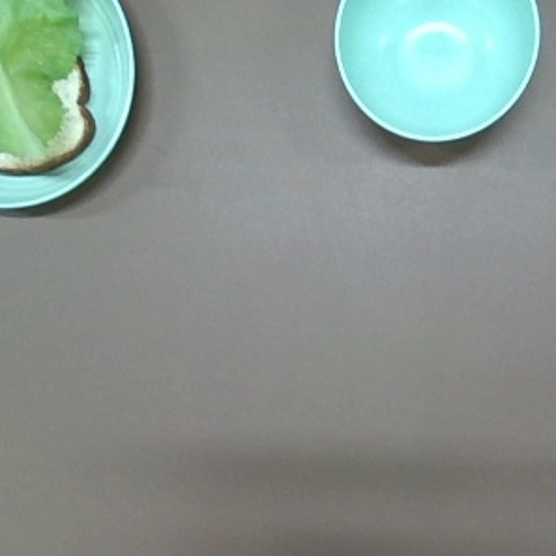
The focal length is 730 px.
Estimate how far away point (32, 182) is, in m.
0.542
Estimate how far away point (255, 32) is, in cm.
53.1
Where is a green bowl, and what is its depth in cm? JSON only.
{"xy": [438, 17], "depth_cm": 51.5}
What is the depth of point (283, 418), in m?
0.568
